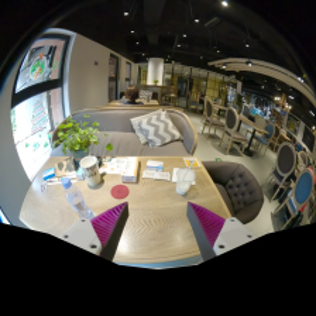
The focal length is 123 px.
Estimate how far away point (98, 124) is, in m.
0.69
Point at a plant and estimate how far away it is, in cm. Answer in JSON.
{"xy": [78, 137], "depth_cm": 55.8}
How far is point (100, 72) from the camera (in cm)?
225.7
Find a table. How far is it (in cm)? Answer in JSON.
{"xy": [155, 212], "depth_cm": 47.8}
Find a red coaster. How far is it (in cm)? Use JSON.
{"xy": [120, 191], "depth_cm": 55.3}
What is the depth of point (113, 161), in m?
0.74
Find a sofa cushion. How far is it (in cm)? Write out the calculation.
Location: (158, 129)
Opposite edges: (145, 136), (173, 125)
Apparent size = sqrt((173 - 145)^2 + (136 - 125)^2) = 30 px
Actual size ≈ 35.2 cm
Depth = focal length * actual size / apparent size = 123 * 35.2 / 30 = 144.3 cm
